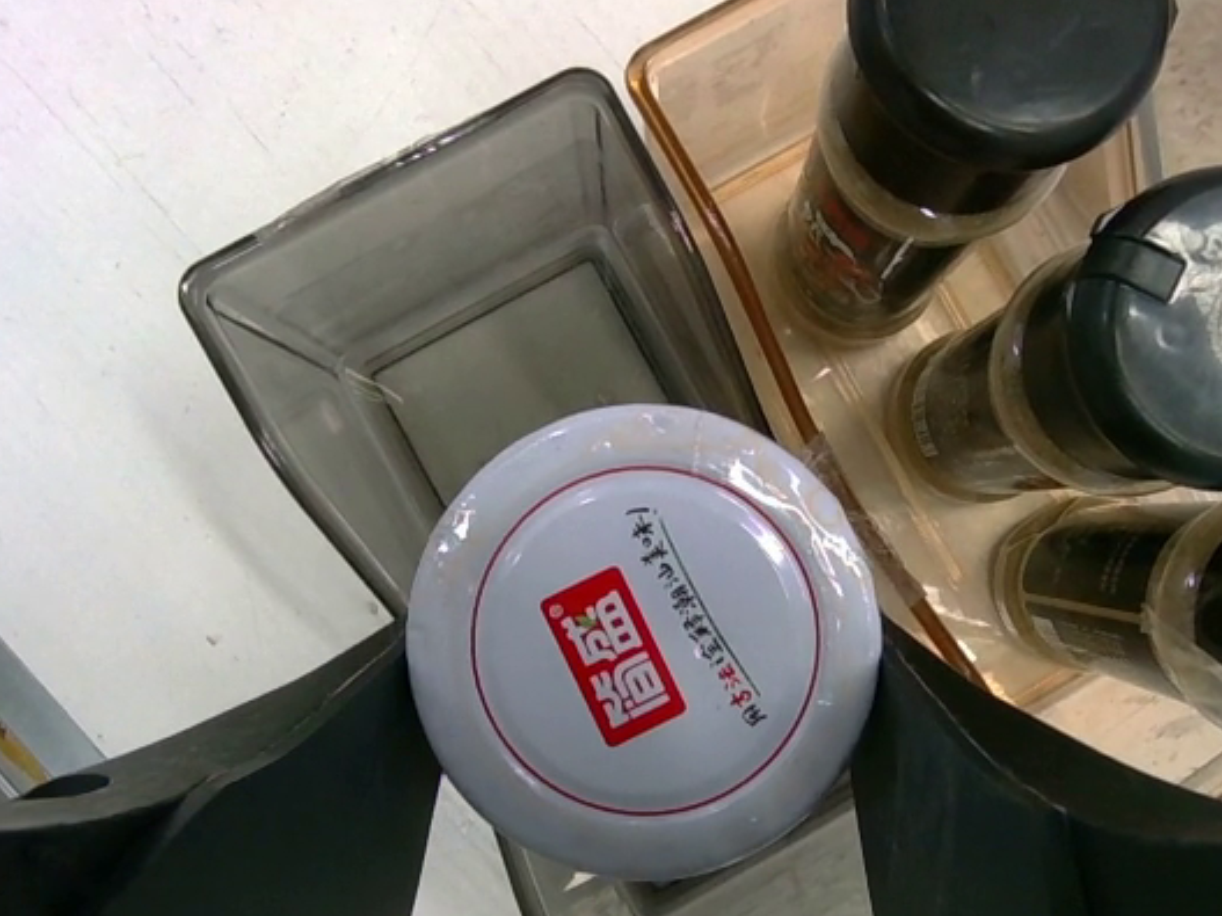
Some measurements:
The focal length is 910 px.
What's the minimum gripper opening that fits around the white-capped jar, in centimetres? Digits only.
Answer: 6.1
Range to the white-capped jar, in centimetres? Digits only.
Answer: 11.6
